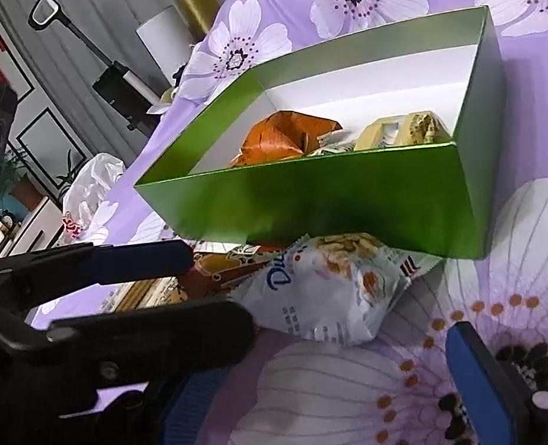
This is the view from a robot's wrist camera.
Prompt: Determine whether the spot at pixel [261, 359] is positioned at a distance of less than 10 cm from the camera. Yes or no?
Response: No.

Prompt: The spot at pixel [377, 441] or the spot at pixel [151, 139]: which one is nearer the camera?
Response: The spot at pixel [377, 441].

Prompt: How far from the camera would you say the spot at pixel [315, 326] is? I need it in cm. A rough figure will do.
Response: ~16 cm.

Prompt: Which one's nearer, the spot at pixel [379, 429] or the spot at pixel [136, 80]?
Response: The spot at pixel [379, 429].

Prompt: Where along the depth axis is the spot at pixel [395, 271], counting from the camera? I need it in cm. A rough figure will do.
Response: ~15 cm.

